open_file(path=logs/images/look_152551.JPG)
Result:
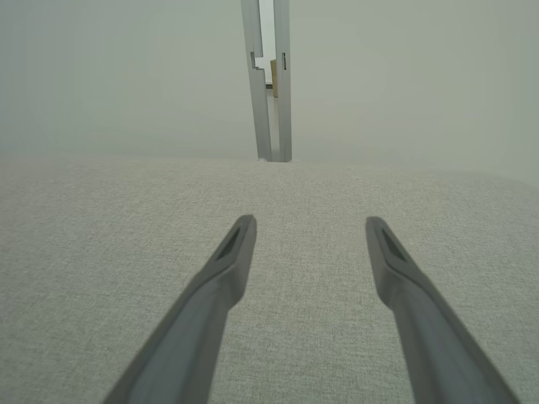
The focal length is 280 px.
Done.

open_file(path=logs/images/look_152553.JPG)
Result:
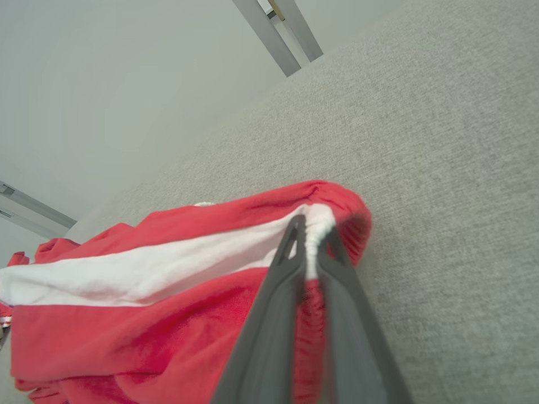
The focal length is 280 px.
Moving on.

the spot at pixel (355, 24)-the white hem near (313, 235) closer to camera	The white hem near (313, 235).
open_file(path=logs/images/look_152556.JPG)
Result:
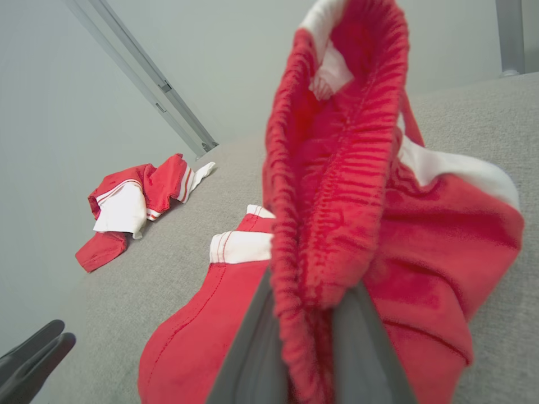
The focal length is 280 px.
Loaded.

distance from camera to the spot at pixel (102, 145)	34.1 inches.
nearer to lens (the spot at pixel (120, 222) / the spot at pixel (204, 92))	The spot at pixel (120, 222).
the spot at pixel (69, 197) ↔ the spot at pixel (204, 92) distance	19.7 inches.
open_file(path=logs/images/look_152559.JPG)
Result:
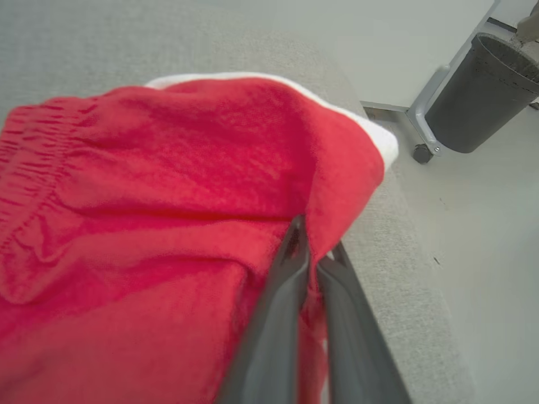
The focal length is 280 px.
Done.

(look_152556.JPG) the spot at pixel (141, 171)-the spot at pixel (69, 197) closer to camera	The spot at pixel (141, 171).
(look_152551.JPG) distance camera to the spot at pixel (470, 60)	21.2 inches.
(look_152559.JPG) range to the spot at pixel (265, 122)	4.3 inches.
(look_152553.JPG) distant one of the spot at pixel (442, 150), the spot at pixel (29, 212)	The spot at pixel (29, 212).
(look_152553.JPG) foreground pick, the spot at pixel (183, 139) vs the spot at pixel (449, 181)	The spot at pixel (449, 181).
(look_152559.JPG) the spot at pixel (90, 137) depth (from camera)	4.8 inches.
